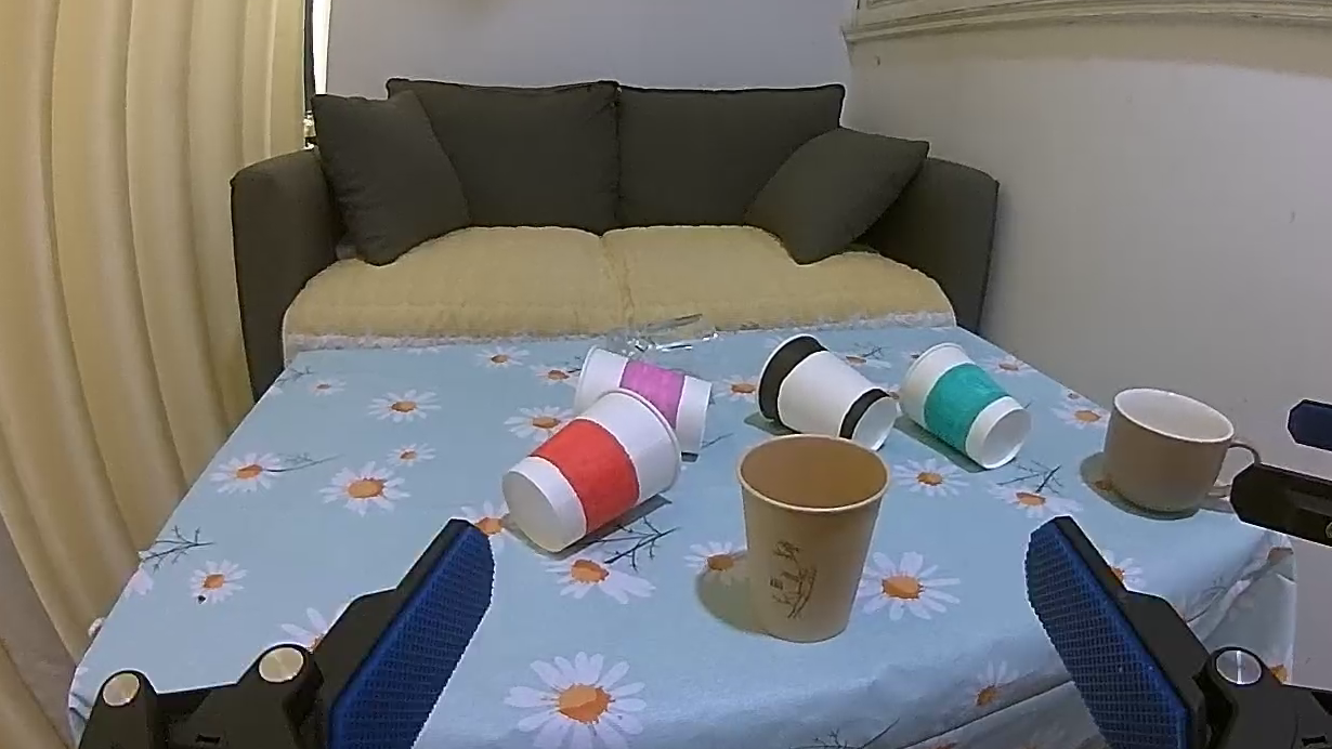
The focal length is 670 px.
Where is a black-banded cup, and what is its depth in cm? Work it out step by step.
Position in the image: (826, 389)
Edge pixels: (767, 361), (881, 444)
Size in pixels = sqrt((881 - 767)**2 + (444 - 361)**2) = 141 px
Real size ~ 10.9 cm
Distance = focal length * real size / size in pixels = 670 * 10.9 / 141 = 51.8 cm
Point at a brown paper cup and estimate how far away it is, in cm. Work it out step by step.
Position in the image: (810, 553)
Edge pixels: (746, 538), (872, 538)
Size in pixels = 872 - 746 = 126 px
Real size ~ 5.7 cm
Distance = focal length * real size / size in pixels = 670 * 5.7 / 126 = 30.3 cm
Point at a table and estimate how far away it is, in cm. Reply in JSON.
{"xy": [252, 483], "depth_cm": 36.7}
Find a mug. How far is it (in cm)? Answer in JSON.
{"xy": [1164, 448], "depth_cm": 40.5}
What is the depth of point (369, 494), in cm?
38.8
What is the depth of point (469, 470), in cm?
43.7
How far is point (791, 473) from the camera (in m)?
0.331
